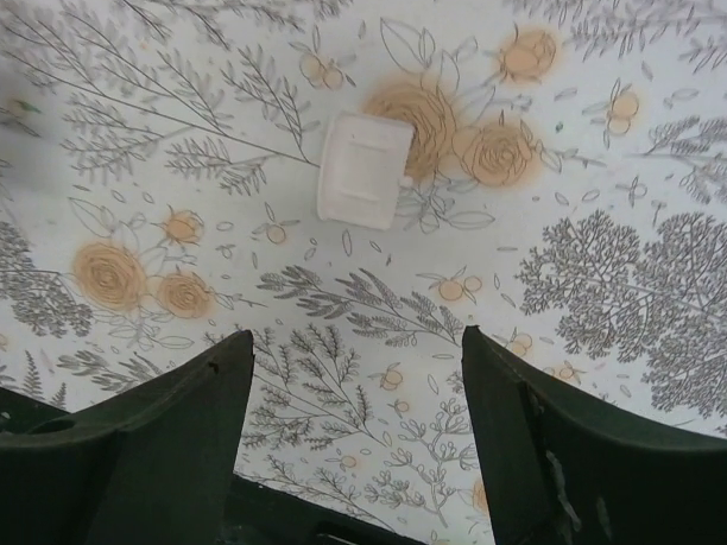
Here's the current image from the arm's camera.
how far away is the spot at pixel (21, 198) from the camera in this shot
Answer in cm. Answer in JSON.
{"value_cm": 23.3}
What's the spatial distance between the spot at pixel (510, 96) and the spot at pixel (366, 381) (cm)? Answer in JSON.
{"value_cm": 15.8}
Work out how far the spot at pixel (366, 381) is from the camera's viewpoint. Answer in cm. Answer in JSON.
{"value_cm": 25.6}
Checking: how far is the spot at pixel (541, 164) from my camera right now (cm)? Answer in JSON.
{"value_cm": 20.1}
